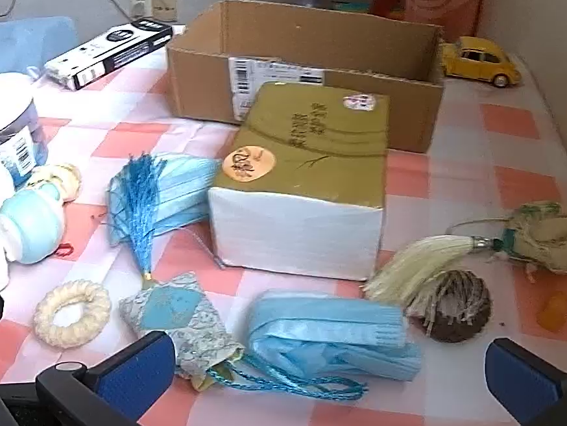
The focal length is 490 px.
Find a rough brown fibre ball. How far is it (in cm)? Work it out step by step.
Location: (456, 308)
Opposite edges: (430, 292), (485, 327)
Size in pixels = sqrt((485 - 430)^2 + (327 - 292)^2) = 65 px
Physical size: about 3.6 cm
Depth = focal length * physical size / size in pixels = 490 * 3.6 / 65 = 27.1 cm
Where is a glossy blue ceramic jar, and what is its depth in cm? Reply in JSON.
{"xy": [31, 227], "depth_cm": 25.4}
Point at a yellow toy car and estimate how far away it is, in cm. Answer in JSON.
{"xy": [482, 60], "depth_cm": 49.0}
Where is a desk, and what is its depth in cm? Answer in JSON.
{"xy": [511, 185], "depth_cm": 36.7}
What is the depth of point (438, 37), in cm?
42.7
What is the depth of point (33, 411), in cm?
7.5
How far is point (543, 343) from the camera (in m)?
0.258
